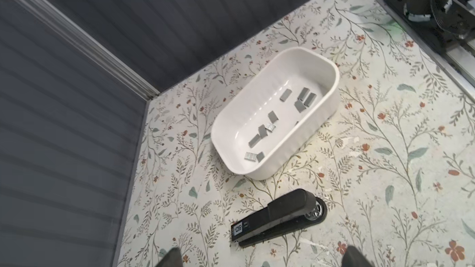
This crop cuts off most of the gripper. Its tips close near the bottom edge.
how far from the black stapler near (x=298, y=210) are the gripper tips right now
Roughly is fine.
218mm
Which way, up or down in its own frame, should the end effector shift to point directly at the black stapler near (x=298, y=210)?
down
